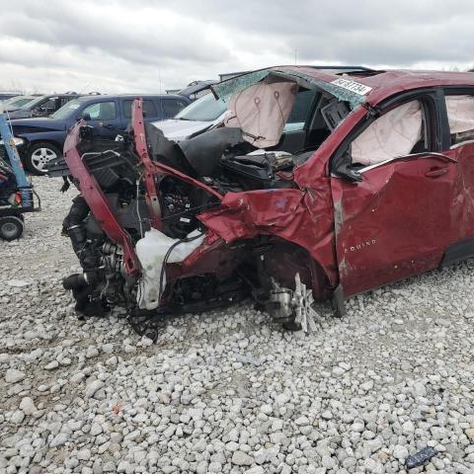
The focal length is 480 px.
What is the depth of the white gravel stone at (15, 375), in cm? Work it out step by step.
Edges: (4, 376), (25, 376)
True span ≈ 13.2 cm
Span in the image = 25 − 4 = 21 px
Depth = focal length × true span / span in the image = 480 × 13.2 / 21 = 301.7 cm
